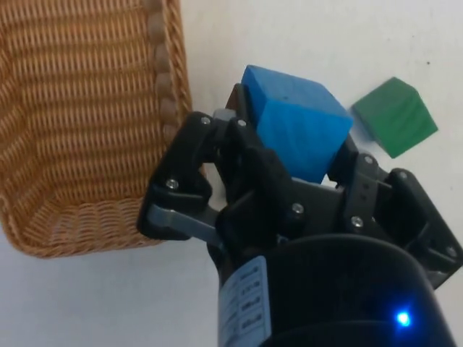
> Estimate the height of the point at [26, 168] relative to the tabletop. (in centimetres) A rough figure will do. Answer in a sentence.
The point at [26, 168] is 3 centimeters above the tabletop.
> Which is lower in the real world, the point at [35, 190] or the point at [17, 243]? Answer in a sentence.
Of the point at [35, 190] and the point at [17, 243], the point at [35, 190] is lower.
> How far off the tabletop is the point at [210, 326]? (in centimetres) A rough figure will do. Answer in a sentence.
The point at [210, 326] is 0 centimeters above the tabletop.
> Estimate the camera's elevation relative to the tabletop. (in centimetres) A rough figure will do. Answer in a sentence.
The camera is 43 centimeters above the tabletop.
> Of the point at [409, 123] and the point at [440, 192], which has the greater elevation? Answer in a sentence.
Of the point at [409, 123] and the point at [440, 192], the point at [409, 123] is higher.
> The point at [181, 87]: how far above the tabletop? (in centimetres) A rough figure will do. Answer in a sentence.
The point at [181, 87] is 6 centimeters above the tabletop.
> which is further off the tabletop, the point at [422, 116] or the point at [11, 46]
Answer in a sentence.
The one that's higher is the point at [422, 116].
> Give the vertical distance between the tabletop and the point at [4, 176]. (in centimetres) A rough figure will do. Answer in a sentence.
Relative to the tabletop, the height of the point at [4, 176] is 6 centimeters.
